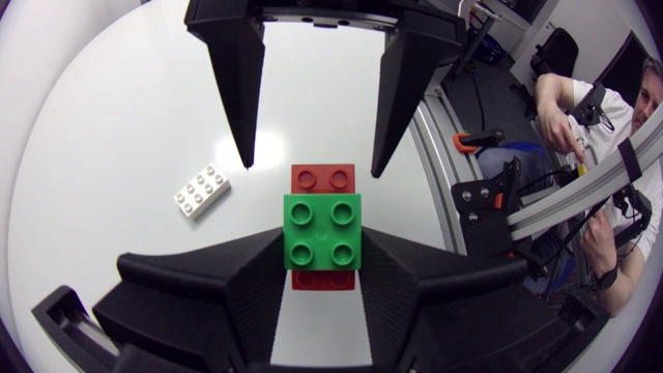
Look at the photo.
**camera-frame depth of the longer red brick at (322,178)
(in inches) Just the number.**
4.7

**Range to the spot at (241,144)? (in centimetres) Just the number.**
11.6

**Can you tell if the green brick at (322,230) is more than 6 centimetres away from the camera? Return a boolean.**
True

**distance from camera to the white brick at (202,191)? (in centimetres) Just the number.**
23.8

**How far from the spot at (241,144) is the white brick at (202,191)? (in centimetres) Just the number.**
15.7

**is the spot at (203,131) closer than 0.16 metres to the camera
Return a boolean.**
False

